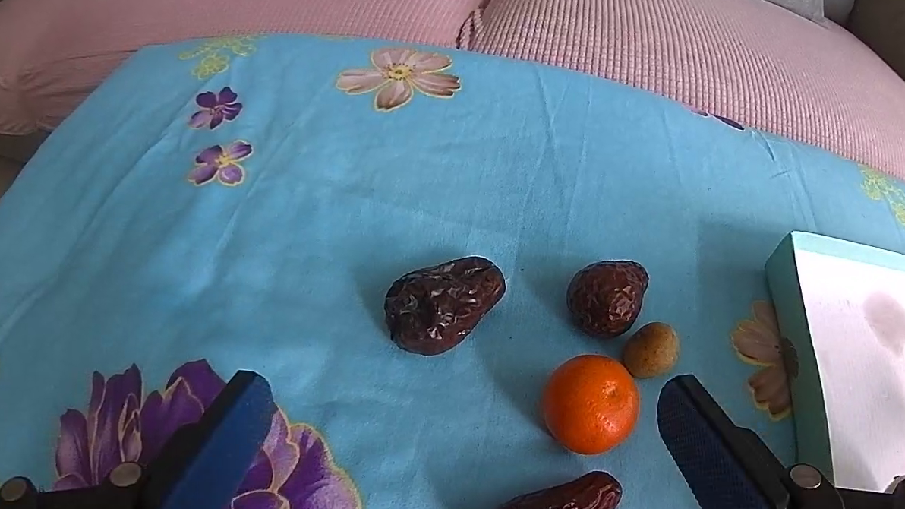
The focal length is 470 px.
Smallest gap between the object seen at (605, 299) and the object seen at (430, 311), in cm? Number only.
2.8
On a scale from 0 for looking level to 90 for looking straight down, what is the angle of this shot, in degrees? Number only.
53
